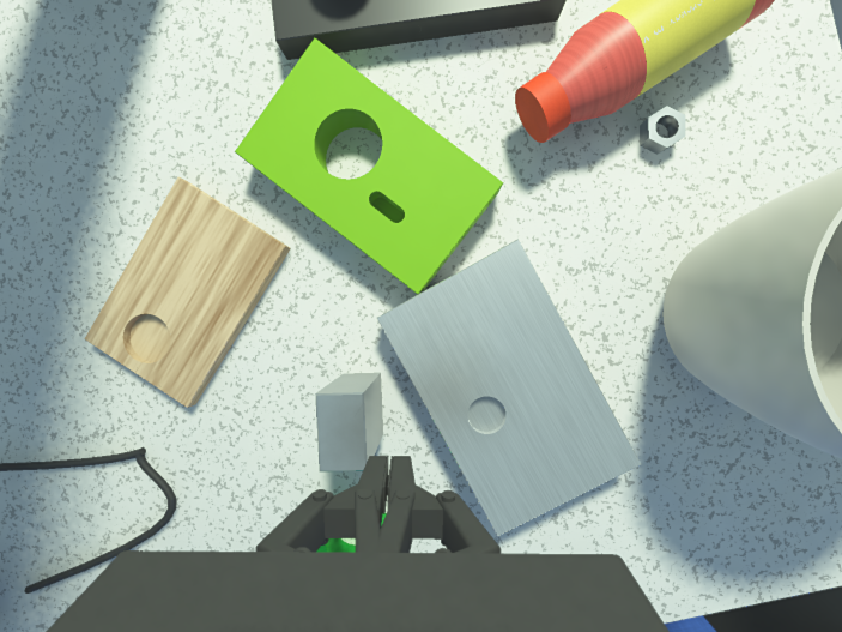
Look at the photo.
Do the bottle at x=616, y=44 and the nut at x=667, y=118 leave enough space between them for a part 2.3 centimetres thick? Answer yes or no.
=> no
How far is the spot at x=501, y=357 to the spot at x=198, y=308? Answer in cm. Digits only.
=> 17.8
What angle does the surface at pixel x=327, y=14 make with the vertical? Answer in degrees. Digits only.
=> 90
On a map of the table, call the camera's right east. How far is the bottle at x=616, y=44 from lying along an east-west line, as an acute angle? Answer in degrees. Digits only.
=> 33
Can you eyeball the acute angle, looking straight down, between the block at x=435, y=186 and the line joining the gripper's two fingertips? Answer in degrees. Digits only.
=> 37
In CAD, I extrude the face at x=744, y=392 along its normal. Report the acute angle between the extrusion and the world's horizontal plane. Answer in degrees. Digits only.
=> 6
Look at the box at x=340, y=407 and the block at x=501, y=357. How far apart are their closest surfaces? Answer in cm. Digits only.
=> 1.7
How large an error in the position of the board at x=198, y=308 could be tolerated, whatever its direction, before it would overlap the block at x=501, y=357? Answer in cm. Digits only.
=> 6.9
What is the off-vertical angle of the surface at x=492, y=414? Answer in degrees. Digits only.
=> 90
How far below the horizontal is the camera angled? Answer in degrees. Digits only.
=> 87
